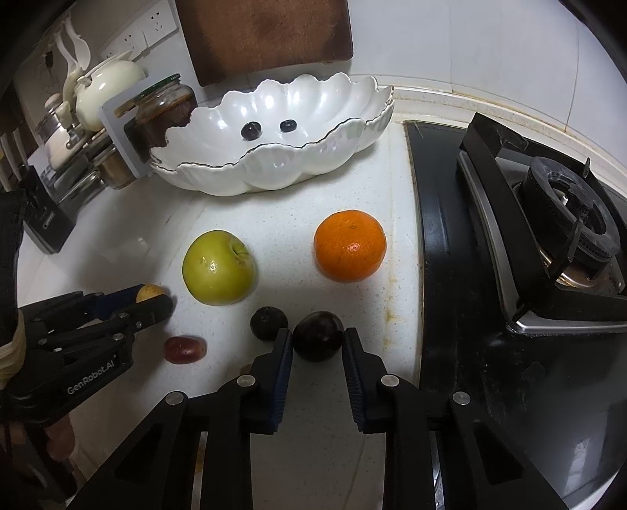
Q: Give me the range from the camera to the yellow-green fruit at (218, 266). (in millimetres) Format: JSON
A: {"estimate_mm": 130}
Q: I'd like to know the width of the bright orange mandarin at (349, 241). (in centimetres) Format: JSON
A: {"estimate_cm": 4.3}
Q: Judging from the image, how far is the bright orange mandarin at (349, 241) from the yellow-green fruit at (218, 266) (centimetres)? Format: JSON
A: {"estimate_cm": 7.5}
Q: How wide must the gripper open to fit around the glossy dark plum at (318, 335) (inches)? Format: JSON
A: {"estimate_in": 1.1}
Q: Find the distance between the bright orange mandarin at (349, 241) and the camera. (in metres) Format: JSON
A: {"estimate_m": 0.134}
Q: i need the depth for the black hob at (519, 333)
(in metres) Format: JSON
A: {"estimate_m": 0.108}
